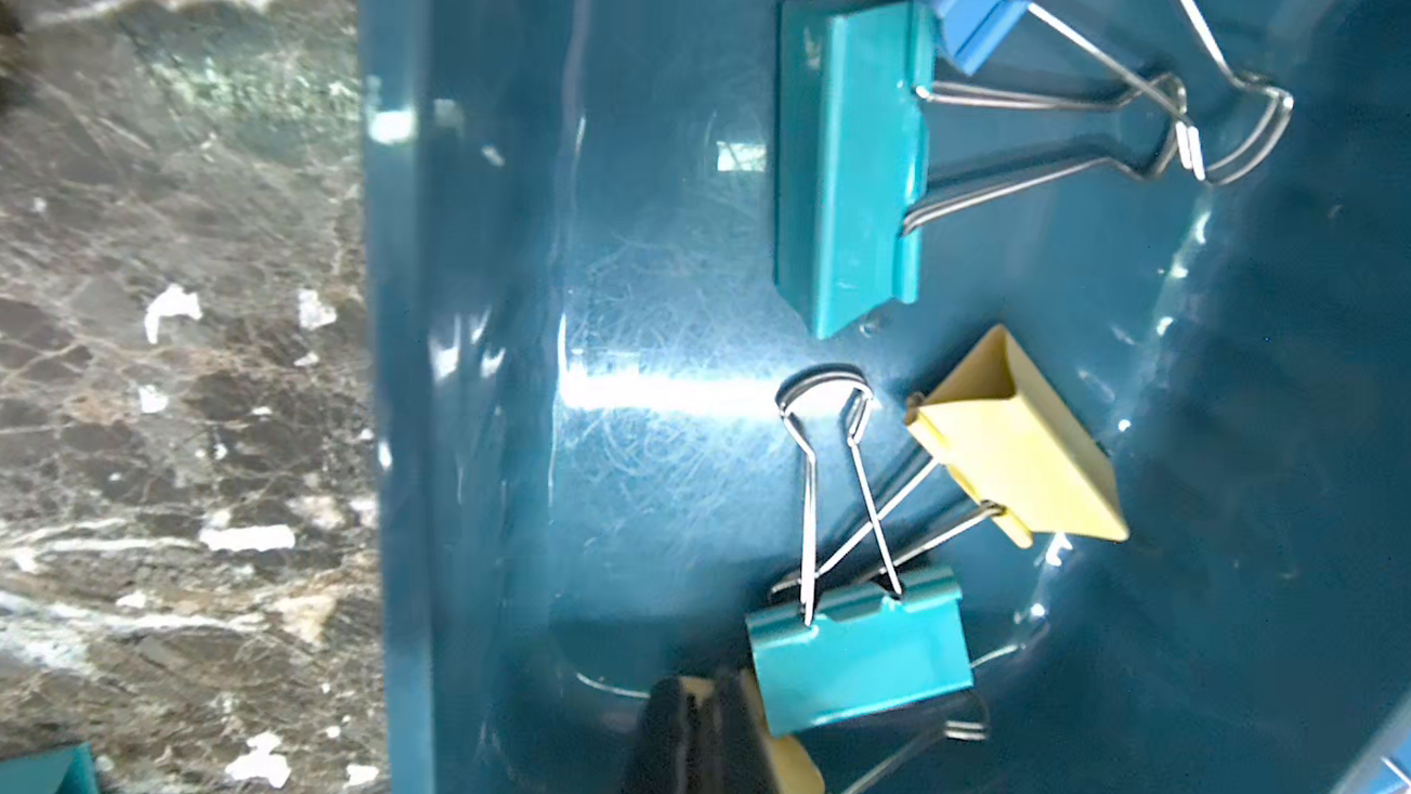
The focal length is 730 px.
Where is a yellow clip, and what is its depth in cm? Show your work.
Pixel: (992, 422)
Opposite edges: (950, 373), (1104, 539)
Apparent size = √((1104 - 950)² + (539 - 373)²) = 226 px
Real size ≈ 5.0 cm
Distance = focal length · real size / apparent size = 730 · 5.0 / 226 = 16.2 cm
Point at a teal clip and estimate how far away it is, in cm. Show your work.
Pixel: (876, 658)
Opposite edges: (756, 676), (960, 624)
Apparent size = √((960 - 756)² + (676 - 624)²) = 211 px
Real size ≈ 5.0 cm
Distance = focal length · real size / apparent size = 730 · 5.0 / 211 = 17.3 cm
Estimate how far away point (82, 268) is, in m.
0.127
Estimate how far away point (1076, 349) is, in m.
0.157
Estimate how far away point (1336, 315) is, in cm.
12.5
